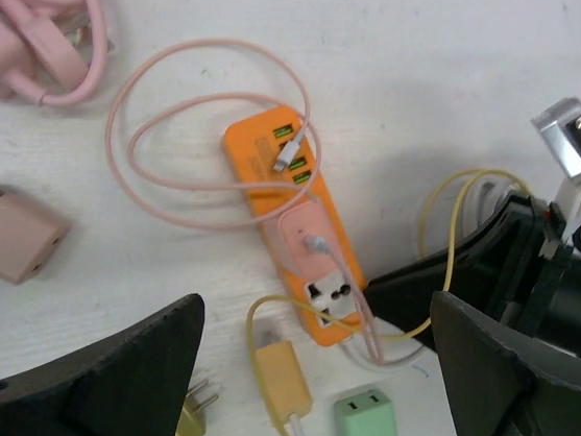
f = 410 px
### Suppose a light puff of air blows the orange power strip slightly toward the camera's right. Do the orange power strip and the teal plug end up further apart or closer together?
closer together

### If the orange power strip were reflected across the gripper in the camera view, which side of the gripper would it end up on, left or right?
right

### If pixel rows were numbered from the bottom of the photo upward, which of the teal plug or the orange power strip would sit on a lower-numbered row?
the teal plug

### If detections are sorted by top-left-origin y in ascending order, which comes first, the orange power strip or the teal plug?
the orange power strip

